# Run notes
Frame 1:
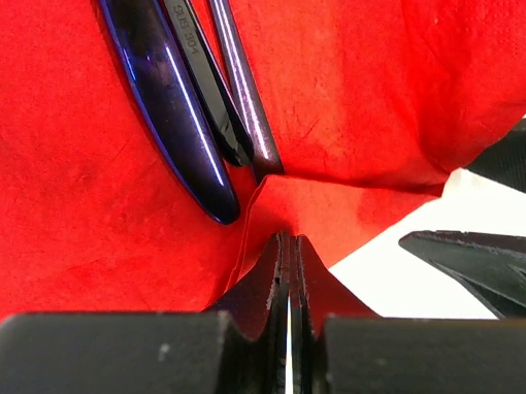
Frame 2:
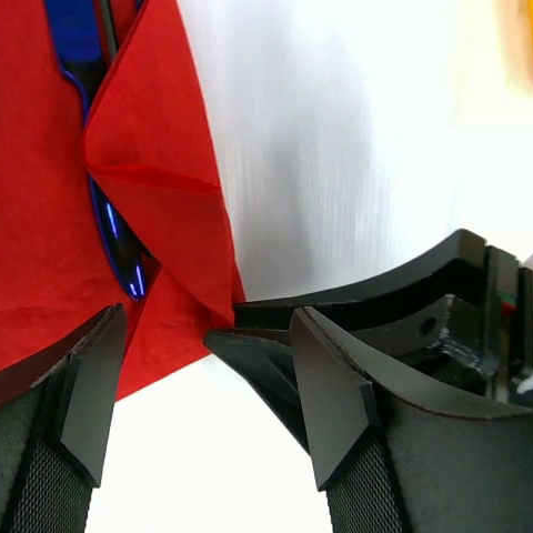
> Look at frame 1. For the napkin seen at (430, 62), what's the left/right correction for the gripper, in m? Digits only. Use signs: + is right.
0.052
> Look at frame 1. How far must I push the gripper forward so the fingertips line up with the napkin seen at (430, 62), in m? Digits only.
0.048
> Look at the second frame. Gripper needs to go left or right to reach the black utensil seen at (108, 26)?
left
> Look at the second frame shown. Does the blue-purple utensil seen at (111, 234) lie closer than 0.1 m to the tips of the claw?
Yes.
